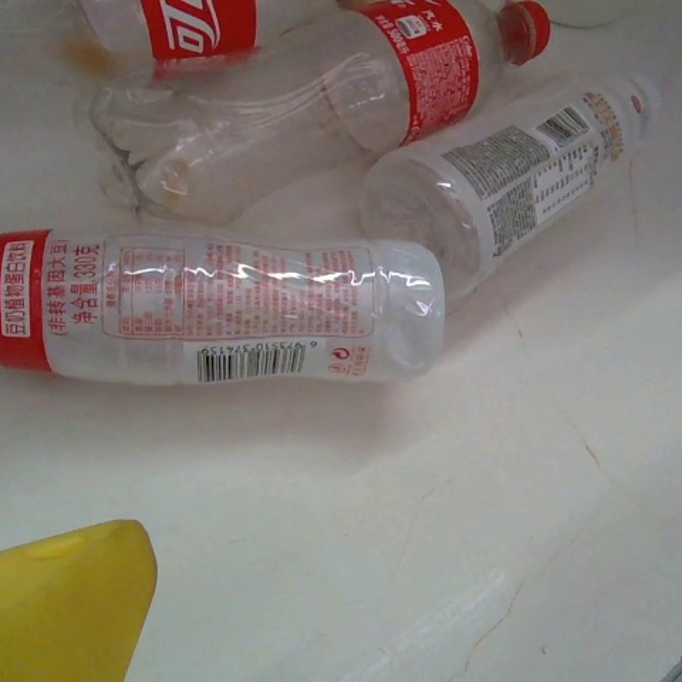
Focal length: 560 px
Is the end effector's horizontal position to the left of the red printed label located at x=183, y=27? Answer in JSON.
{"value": false}

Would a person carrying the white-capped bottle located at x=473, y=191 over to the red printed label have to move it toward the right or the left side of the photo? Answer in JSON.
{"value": "left"}

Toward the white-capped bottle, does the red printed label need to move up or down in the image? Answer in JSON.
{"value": "down"}

